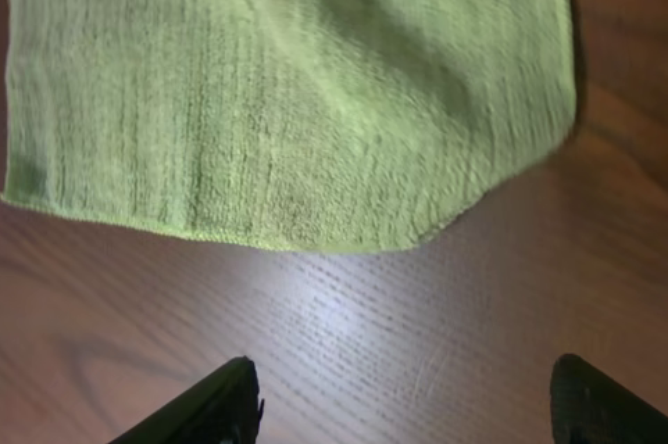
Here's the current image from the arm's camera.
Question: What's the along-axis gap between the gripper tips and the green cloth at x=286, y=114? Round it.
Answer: 0.13 m

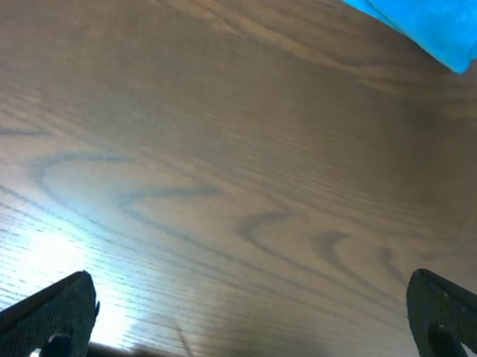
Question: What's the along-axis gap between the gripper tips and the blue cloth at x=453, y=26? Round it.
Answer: 0.33 m

